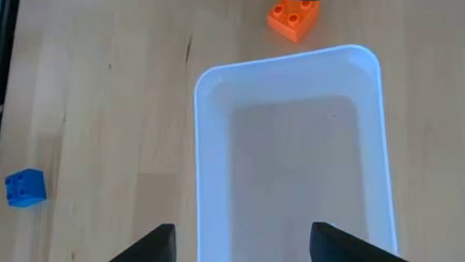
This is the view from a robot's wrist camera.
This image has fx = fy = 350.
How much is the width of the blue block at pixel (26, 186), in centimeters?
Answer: I'd estimate 3.6 cm.
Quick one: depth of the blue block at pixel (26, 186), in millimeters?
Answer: Approximately 351 mm.
